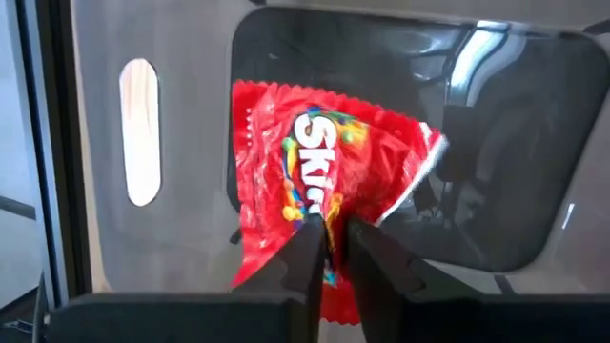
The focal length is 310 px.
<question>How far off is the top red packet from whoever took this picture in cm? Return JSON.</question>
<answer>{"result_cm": 9.7}</answer>
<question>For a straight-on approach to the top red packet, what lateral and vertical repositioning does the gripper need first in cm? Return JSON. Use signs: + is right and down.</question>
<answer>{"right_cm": -0.1, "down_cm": -2.8}</answer>
